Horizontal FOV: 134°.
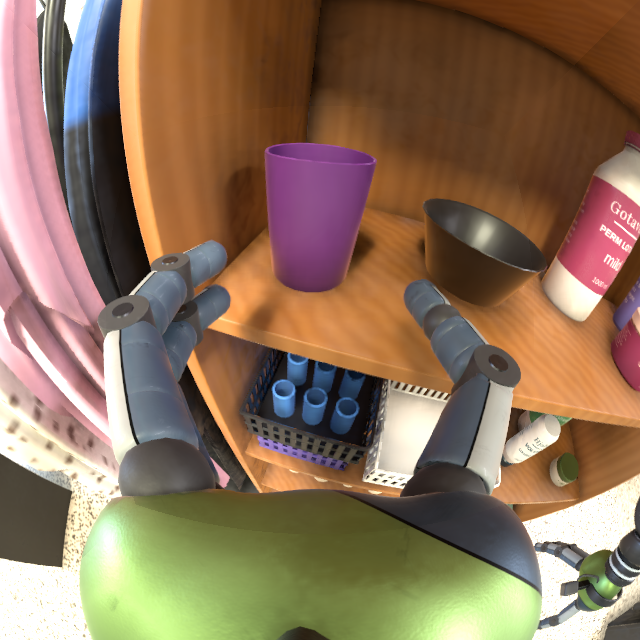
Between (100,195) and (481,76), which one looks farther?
(481,76)

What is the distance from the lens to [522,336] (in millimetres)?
200

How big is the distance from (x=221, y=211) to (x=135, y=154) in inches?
3.65

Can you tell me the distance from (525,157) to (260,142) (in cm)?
32.1

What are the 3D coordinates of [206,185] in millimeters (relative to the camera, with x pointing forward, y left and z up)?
(158, 77, 91)

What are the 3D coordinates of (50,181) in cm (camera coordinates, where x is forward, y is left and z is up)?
(7.2, 12.9, 6.6)

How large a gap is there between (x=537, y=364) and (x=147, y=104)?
0.316 meters

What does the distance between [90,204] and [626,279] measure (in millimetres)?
725

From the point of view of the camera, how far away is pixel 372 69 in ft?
0.734

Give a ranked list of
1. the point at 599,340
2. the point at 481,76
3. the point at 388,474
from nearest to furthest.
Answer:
the point at 481,76, the point at 599,340, the point at 388,474

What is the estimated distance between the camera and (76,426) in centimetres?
17.2

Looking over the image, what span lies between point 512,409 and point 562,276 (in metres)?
0.425

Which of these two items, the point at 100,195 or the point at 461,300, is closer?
the point at 100,195

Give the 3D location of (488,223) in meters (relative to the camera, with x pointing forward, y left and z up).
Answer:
(0.252, -0.188, 0.108)

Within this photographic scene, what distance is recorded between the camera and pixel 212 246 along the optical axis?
108 mm

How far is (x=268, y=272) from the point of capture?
0.222 metres

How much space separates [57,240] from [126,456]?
131 millimetres

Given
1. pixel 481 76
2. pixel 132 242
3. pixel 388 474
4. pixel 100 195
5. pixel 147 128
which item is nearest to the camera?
pixel 147 128

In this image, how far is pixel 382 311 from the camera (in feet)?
0.662

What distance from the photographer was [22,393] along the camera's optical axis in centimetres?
11.0

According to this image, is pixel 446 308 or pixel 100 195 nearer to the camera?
pixel 446 308

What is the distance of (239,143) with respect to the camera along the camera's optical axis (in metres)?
0.175

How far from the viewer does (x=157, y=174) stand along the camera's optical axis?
11.2 centimetres
